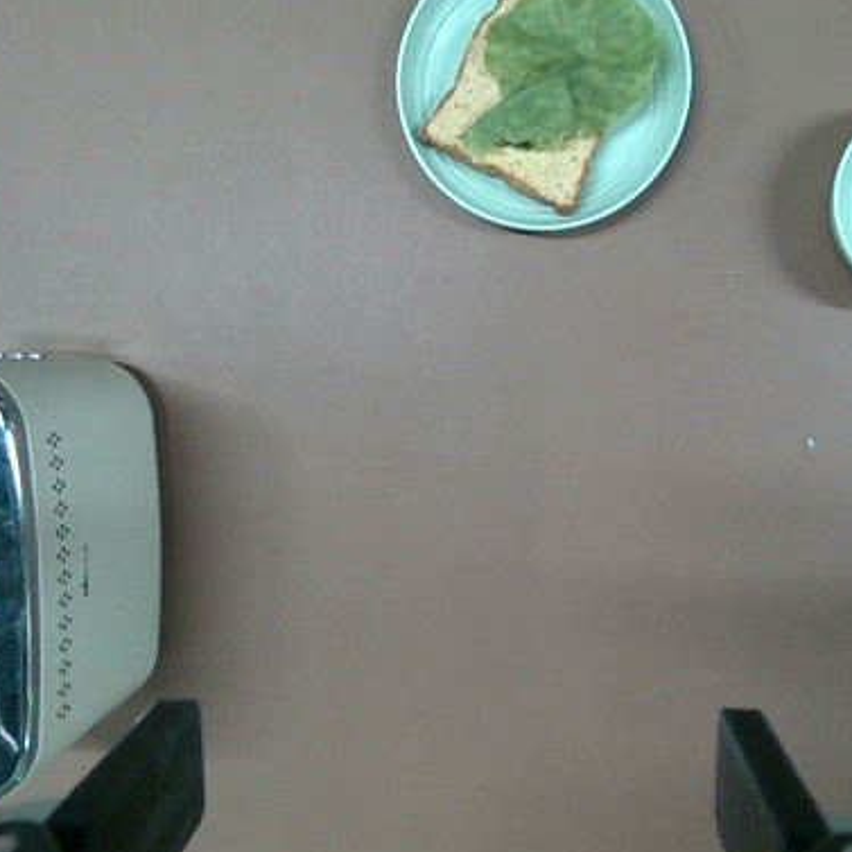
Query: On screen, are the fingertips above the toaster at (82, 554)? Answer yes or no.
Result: no
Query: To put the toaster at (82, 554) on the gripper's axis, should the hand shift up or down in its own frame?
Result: down
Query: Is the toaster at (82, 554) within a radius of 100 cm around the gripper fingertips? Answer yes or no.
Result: yes
